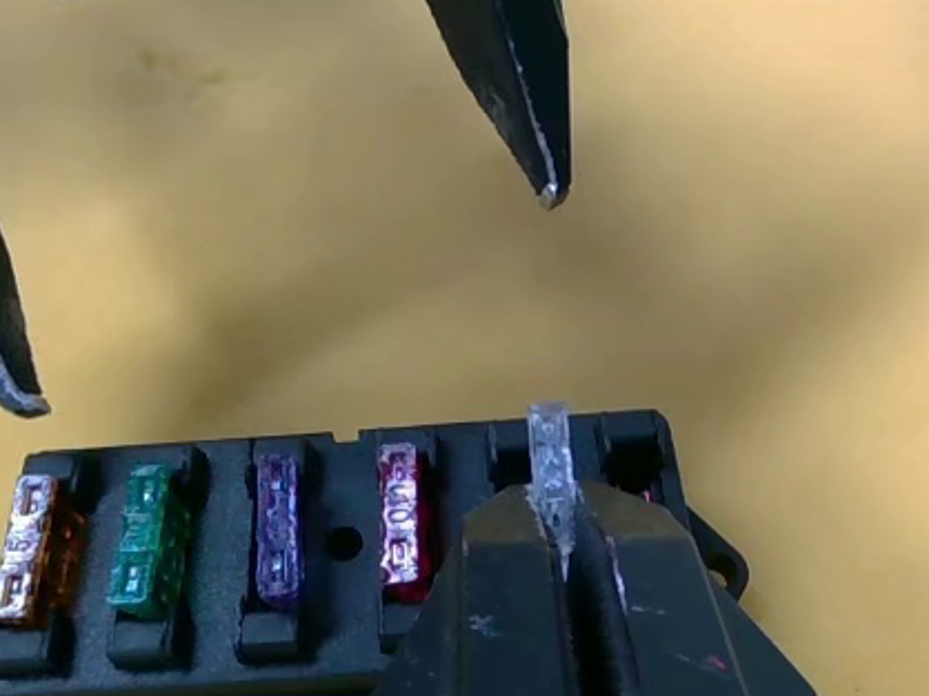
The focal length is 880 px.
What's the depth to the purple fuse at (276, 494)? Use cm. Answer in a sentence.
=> The depth is 12cm.
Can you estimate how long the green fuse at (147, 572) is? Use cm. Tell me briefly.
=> About 2cm.
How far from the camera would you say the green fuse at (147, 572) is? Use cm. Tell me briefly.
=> About 11cm from the camera.
